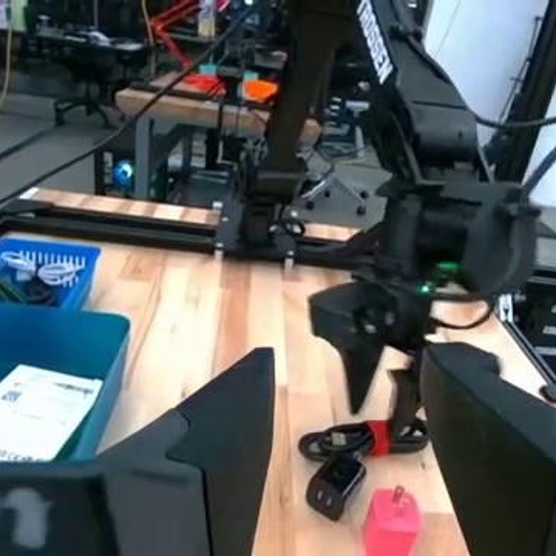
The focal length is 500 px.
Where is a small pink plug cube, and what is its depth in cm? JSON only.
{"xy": [391, 527], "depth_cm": 35.2}
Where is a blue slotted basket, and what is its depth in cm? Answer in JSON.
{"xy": [45, 252], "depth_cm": 59.8}
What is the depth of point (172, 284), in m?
0.673
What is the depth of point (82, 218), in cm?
78.6
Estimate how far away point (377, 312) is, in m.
0.391
